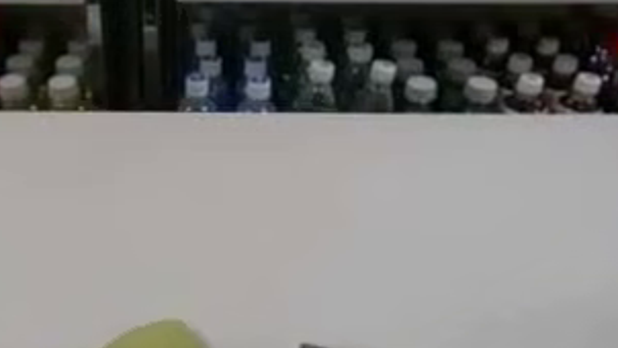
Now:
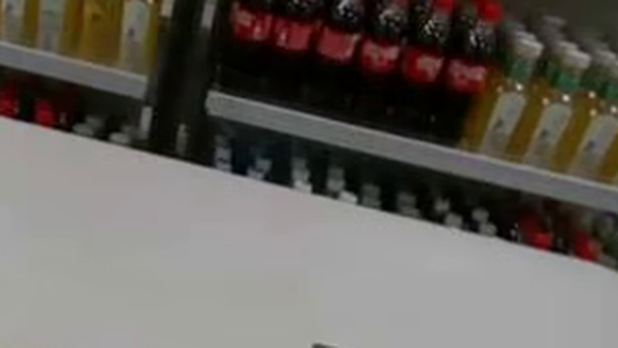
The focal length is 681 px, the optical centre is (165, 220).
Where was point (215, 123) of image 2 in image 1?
[188, 10]
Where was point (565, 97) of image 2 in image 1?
out of view
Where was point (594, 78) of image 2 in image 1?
out of view
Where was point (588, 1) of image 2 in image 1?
out of view
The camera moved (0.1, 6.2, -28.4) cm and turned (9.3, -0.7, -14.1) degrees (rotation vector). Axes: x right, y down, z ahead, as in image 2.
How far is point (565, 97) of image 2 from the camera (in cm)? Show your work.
In image 1: out of view, so can't triangulate
Depth: about 106.0 cm
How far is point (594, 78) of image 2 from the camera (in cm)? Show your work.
In image 1: out of view, so can't triangulate
Depth: about 105.0 cm
